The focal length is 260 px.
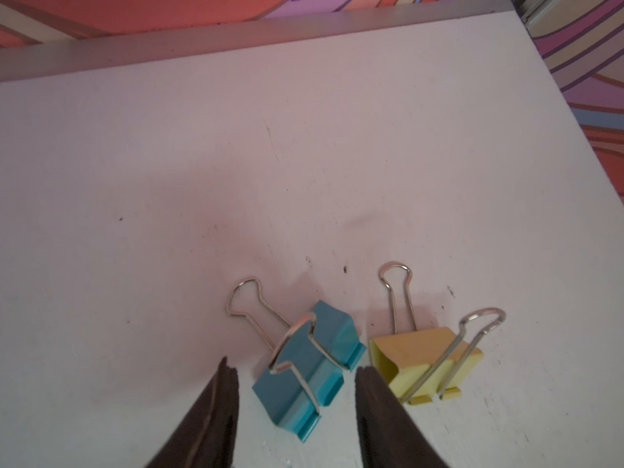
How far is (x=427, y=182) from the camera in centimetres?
18.1

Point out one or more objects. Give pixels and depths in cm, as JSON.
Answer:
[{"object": "yellow binder clip", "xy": [423, 361], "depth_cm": 12.4}, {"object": "teal binder clip", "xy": [305, 377], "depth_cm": 11.2}]

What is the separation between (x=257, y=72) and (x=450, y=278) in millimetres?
172

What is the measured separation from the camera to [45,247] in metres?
0.112

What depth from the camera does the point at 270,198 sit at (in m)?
0.147

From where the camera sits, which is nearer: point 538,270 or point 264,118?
point 264,118

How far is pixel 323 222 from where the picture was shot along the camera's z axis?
0.153 m

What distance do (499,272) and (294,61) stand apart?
7.55 inches

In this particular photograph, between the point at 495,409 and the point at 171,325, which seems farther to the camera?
the point at 495,409

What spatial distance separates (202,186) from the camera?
0.454 feet

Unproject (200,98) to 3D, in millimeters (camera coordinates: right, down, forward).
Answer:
(-65, -74, 150)

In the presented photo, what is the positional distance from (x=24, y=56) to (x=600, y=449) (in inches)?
15.68

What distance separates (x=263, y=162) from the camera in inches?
5.96

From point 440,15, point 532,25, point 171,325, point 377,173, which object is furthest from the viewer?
point 532,25

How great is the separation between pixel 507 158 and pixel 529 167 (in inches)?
0.83

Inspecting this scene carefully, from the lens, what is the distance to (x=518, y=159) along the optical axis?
0.212m

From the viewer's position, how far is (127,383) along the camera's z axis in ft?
0.363

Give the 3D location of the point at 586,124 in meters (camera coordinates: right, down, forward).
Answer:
(0.287, -0.107, 0.284)
